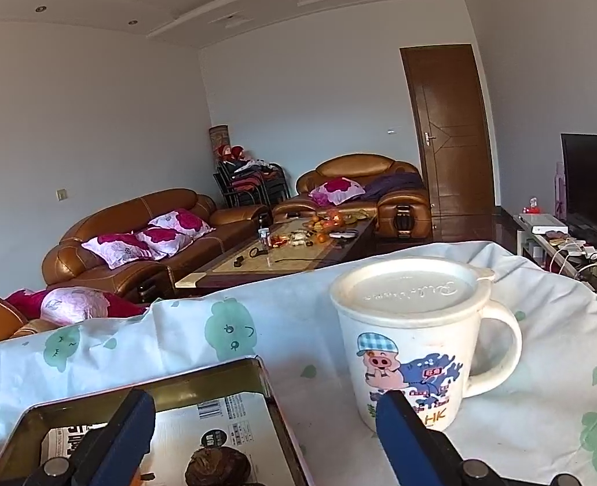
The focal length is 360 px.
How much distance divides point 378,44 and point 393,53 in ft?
0.676

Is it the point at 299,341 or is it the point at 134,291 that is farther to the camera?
the point at 134,291

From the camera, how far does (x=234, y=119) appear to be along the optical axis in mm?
4502

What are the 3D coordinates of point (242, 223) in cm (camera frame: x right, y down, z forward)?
(-52.6, -18.9, 337.6)

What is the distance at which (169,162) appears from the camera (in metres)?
3.766

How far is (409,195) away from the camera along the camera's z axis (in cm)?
319.3

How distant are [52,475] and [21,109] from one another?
123.49 inches

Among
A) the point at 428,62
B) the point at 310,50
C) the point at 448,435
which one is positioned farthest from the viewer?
the point at 310,50

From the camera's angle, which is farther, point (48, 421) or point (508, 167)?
point (508, 167)

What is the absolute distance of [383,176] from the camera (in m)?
3.654

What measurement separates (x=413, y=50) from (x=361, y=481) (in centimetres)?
453.4

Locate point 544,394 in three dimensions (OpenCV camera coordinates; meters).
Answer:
(0.170, 0.091, 0.182)

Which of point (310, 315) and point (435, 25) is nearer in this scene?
point (310, 315)

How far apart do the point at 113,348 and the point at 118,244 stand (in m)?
2.260

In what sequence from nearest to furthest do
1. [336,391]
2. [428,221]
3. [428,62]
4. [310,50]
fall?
[336,391], [428,221], [428,62], [310,50]

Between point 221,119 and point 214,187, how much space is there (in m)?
0.985

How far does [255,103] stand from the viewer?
14.365 feet

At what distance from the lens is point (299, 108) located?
13.919ft

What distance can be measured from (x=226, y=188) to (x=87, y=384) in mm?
4078

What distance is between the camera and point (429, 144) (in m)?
3.964

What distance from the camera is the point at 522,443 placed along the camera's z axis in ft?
0.532

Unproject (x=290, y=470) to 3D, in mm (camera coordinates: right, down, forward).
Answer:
(-2, 136, 183)

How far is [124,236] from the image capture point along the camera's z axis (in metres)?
2.394
